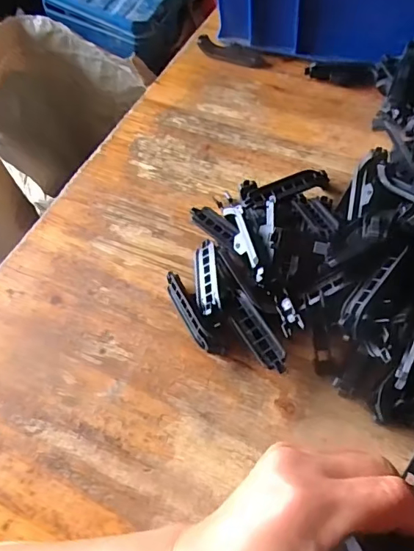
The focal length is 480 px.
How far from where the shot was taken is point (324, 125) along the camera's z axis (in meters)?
0.451

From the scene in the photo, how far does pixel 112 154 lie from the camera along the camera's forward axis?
0.453 metres

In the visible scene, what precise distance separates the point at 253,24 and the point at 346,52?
0.099 m

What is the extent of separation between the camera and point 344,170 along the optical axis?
418mm

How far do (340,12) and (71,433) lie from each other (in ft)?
1.482

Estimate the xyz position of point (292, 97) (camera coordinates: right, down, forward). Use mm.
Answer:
(85, -177, 478)

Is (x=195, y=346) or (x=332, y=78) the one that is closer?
(x=195, y=346)

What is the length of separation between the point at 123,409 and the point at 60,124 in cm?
79.3

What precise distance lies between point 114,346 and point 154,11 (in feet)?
3.363

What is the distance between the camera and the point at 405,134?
15.91 inches

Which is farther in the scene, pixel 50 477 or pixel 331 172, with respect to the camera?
pixel 331 172

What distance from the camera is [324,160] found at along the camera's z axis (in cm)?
42.7

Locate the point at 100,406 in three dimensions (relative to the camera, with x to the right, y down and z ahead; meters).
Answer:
(-0.072, 0.089, 0.326)

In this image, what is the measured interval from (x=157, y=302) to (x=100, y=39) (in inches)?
38.25

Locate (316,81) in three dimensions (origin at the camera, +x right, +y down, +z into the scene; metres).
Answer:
(0.109, -0.195, 0.483)

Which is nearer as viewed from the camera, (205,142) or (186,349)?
(186,349)

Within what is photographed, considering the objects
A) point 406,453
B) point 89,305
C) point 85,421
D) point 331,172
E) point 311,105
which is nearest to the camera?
point 406,453

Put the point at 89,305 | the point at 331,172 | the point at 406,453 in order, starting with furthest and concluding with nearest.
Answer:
1. the point at 331,172
2. the point at 89,305
3. the point at 406,453

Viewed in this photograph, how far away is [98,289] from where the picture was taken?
1.236 ft

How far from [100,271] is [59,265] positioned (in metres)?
0.036

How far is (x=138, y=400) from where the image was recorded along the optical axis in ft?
1.071

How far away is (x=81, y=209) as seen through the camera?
0.421 metres

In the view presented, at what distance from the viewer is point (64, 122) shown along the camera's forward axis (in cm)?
97.4
